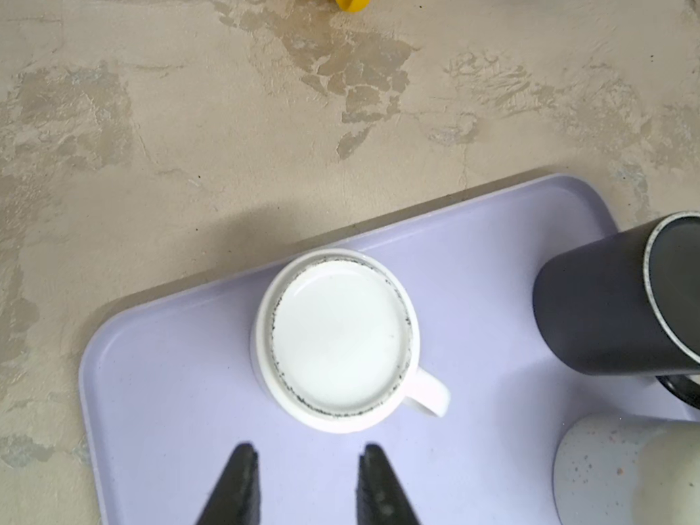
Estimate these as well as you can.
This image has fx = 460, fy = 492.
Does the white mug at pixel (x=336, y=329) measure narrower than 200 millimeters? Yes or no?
yes

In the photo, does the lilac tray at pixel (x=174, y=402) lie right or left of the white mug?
left

